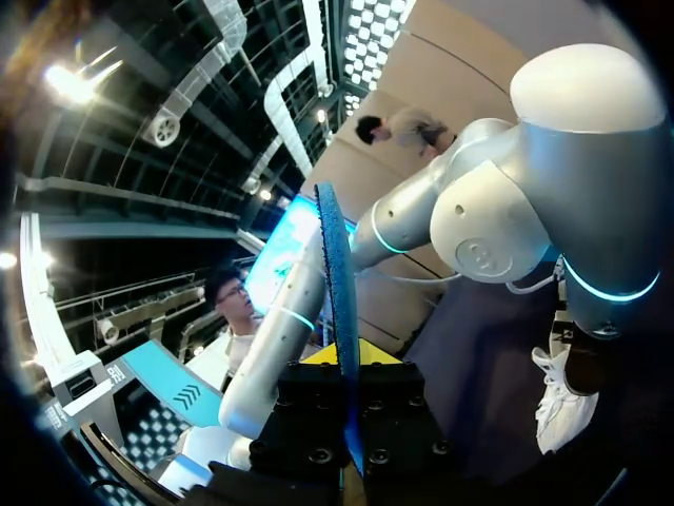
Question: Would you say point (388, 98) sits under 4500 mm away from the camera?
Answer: yes

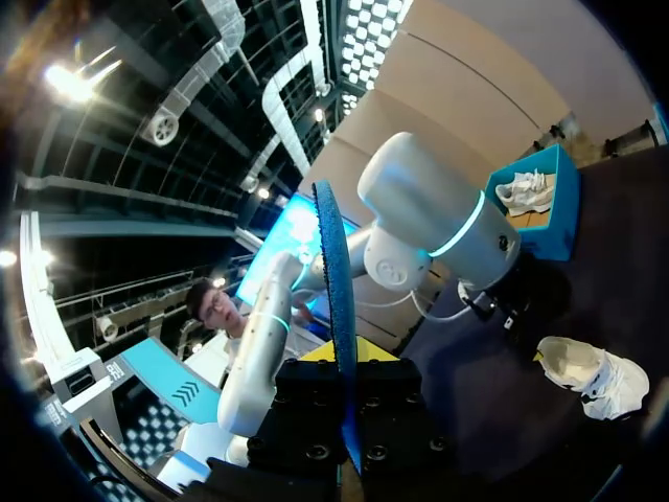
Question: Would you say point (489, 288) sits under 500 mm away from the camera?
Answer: yes

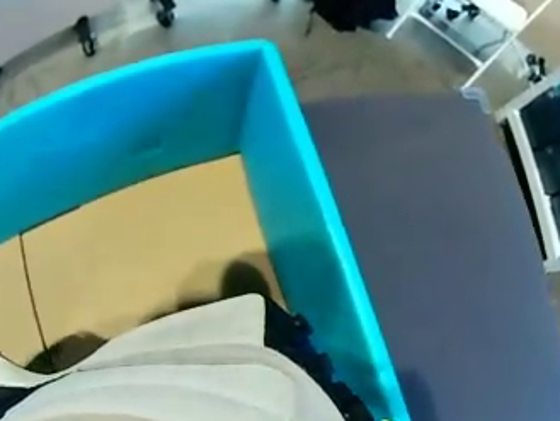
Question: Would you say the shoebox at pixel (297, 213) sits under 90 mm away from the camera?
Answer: no

